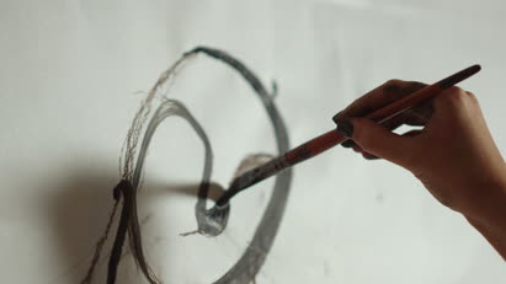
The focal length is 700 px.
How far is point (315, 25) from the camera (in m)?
0.72
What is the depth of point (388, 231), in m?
0.69
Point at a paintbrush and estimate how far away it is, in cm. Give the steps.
Location: (336, 135)
Edges: (216, 202), (479, 67)
Apparent span = √((479 - 216)² + (202 - 67)²) = 296 px
Physical span ≈ 24.0 cm
Depth = focal length × physical span / apparent span = 700 × 24.0 / 296 = 56.8 cm
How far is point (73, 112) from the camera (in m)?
0.56
